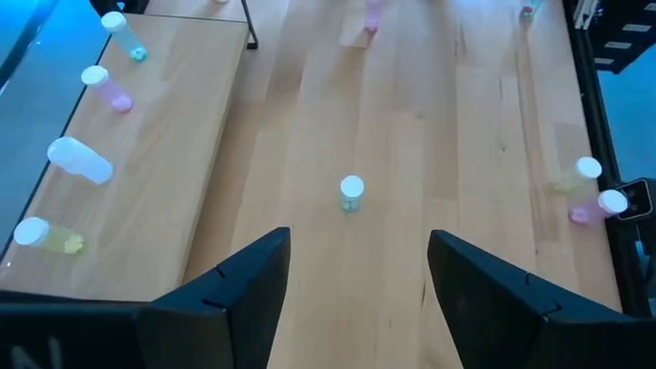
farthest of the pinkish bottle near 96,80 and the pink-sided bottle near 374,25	the pink-sided bottle
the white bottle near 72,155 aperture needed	3.3 centimetres
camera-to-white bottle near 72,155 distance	34.9 centimetres
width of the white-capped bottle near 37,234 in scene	2.6 centimetres
